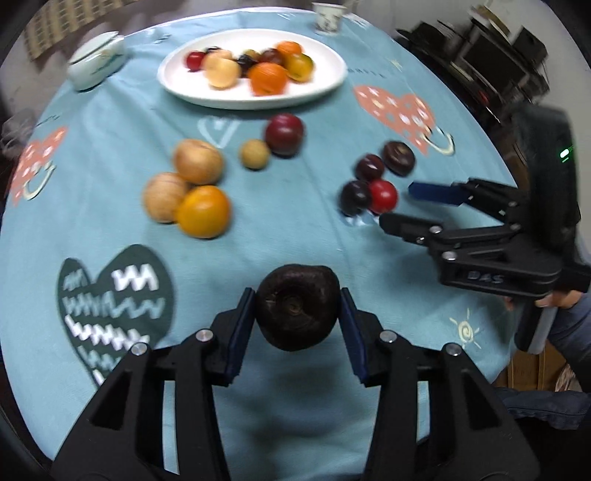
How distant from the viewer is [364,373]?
6.5 centimetres

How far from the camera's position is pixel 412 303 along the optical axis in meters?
0.175

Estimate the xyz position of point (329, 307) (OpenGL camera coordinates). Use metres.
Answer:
(0.017, -0.036, -0.107)

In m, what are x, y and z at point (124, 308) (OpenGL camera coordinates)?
(-0.131, -0.057, -0.131)

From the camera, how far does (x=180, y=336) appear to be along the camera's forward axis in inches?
5.38

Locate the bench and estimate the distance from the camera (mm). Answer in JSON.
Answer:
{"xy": [288, 229], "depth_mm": 183}

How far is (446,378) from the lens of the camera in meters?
0.052

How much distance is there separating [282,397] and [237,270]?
0.101 metres

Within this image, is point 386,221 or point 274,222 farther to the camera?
point 274,222

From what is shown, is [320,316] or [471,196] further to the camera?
[471,196]

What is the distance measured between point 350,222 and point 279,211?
62mm

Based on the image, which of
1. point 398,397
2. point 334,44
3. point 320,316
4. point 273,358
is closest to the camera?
point 398,397

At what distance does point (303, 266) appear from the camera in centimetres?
11.6

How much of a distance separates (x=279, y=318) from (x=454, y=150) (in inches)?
13.78

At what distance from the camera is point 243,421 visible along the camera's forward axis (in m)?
0.120

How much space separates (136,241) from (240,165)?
11.5 centimetres

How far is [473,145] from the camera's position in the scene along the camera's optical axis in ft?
0.948

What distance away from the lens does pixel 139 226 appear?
0.522 ft
